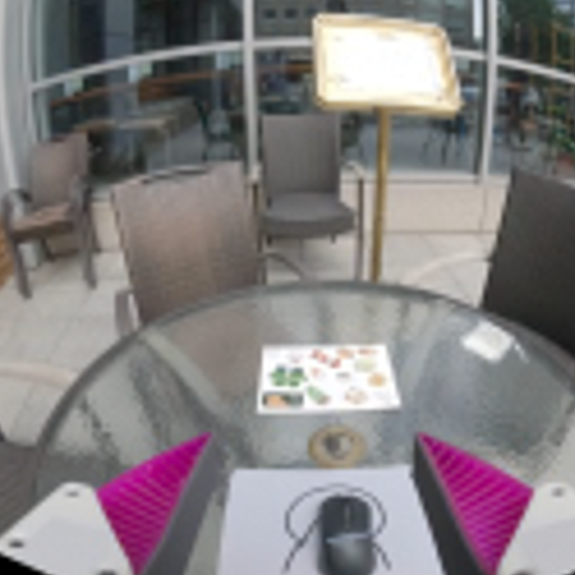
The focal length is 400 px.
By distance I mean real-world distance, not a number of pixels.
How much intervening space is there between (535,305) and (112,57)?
3.107 m

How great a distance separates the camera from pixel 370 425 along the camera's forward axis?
54.9 centimetres

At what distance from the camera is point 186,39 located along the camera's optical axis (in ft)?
7.978

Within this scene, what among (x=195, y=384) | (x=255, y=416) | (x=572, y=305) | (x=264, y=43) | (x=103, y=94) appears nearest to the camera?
(x=255, y=416)

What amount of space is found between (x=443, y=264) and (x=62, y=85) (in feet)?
10.276

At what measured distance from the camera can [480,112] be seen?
8.676ft

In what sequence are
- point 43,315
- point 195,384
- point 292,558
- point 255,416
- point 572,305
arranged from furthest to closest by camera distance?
point 43,315 → point 572,305 → point 195,384 → point 255,416 → point 292,558

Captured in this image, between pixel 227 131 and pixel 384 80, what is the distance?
202.1 cm

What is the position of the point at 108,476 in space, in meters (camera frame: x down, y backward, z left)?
(0.260, -0.473, 0.252)

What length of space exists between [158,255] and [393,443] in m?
1.102

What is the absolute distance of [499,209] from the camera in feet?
9.534

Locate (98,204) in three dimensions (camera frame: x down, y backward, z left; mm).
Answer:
(-630, -2814, 1457)

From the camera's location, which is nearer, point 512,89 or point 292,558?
point 292,558

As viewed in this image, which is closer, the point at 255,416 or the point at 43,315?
the point at 255,416

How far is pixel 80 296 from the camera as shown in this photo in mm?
2386

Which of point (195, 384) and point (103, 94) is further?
point (103, 94)

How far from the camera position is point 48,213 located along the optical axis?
236.8 centimetres

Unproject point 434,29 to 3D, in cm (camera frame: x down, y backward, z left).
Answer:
(-82.2, -102.3, -45.7)

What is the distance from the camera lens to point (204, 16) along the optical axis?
2.341 m

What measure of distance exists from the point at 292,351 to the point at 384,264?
2.026 m

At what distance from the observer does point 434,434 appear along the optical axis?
1.711ft

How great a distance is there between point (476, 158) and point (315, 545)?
314.6 centimetres

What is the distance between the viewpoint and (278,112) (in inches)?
108.84
